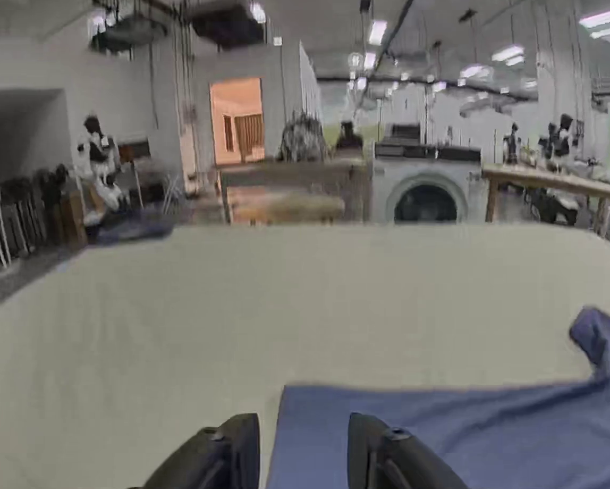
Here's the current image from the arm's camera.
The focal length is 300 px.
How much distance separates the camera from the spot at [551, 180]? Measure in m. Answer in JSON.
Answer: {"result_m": 1.348}
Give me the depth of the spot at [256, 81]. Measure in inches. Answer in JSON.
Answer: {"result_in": 227.8}
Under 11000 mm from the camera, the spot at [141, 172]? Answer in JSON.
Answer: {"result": true}
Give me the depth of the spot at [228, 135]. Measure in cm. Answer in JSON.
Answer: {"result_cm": 626.3}
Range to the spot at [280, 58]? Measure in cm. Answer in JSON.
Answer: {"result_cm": 554.1}
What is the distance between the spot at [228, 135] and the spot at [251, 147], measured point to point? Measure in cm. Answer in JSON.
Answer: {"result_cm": 59.1}
